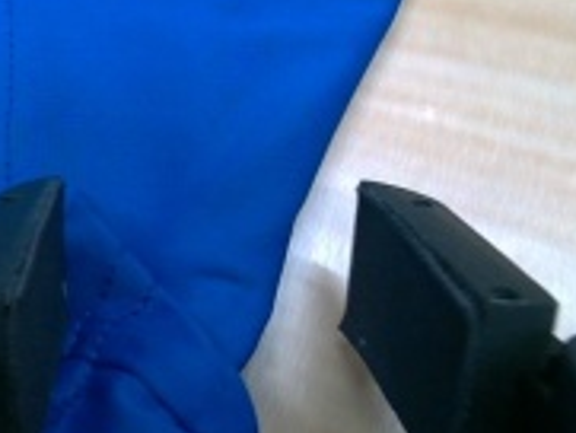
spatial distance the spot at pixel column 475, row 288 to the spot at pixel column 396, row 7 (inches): 3.3
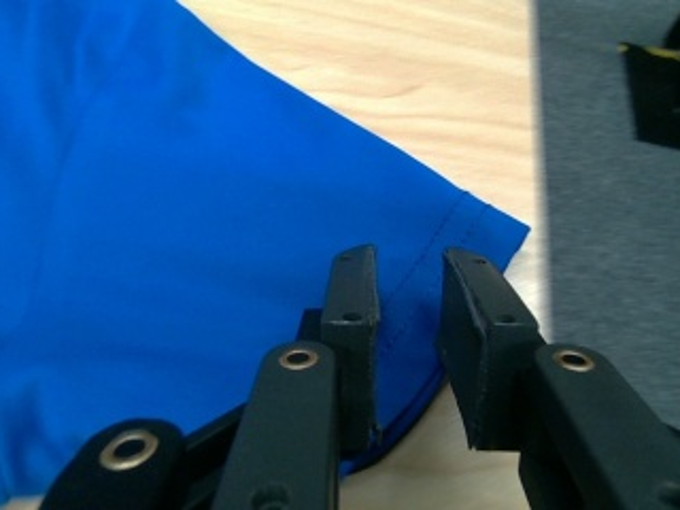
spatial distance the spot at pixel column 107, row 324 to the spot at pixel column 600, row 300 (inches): 34.3
